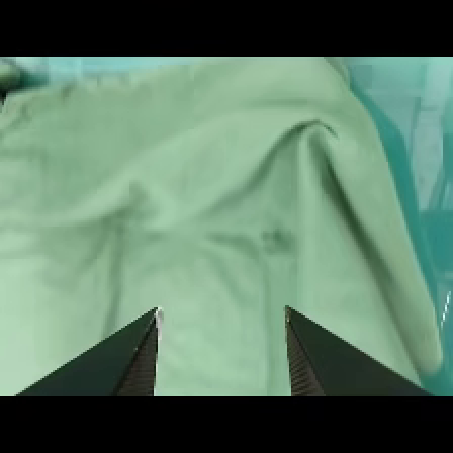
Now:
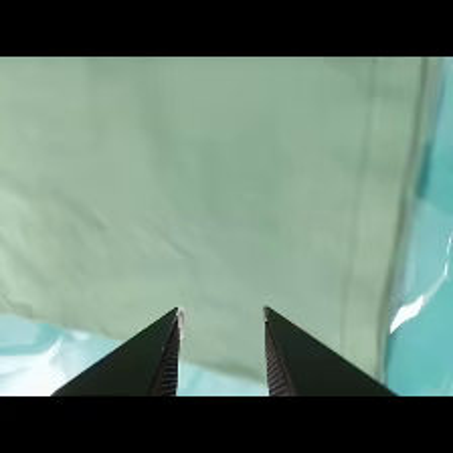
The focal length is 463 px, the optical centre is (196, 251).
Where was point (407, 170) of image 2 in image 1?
out of view
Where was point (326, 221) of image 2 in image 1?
out of view
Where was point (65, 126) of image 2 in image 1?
hidden
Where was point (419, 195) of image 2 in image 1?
out of view
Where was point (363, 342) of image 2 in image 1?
out of view
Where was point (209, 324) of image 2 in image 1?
out of view
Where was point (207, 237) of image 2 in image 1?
out of view
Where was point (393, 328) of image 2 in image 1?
out of view
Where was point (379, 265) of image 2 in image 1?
out of view
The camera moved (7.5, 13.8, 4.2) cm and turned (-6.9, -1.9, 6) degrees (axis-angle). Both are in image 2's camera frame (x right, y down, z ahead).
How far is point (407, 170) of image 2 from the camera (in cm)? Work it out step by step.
In image 1: out of view, so can't triangulate
Depth ≈ 24.3 cm
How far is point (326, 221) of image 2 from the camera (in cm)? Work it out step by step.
In image 1: out of view, so can't triangulate
Depth ≈ 27.0 cm
